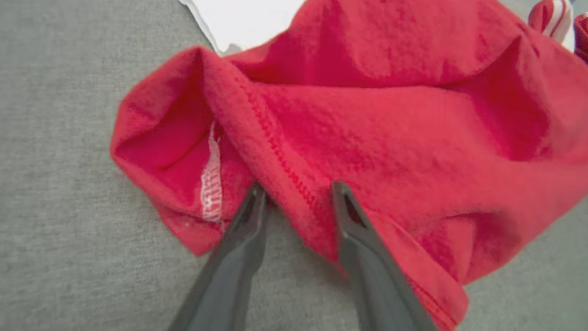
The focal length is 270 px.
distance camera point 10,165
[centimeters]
That's 10.8 cm.

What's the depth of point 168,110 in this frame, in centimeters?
Roughly 10.1 cm.

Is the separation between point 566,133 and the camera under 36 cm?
Yep

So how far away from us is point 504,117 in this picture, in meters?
Roughly 0.152 m from the viewpoint.

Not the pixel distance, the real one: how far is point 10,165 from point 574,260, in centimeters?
About 33.2 cm.

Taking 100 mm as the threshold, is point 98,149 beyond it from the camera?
Yep

